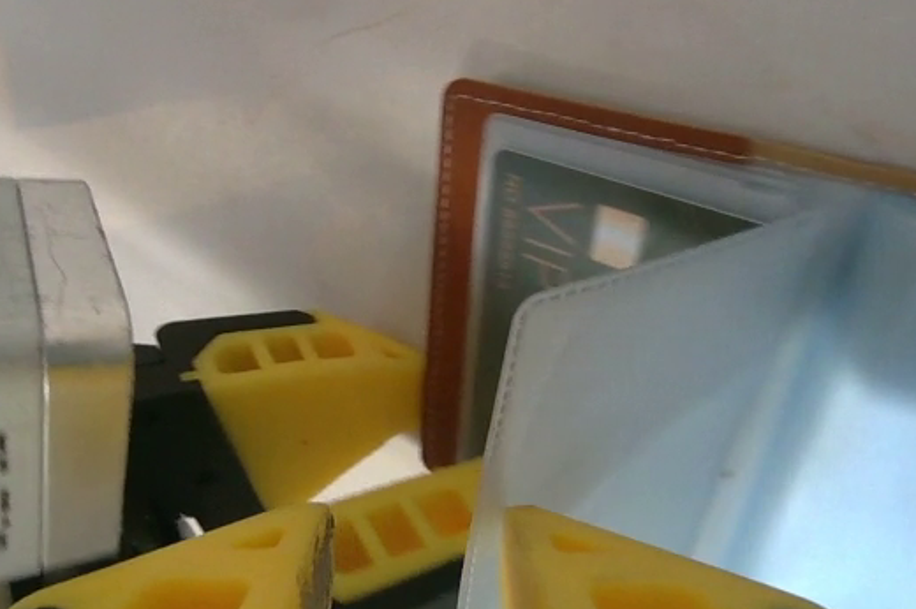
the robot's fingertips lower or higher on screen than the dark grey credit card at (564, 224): lower
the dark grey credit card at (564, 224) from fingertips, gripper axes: 28 millimeters to the right, 24 millimeters up, 55 millimeters forward
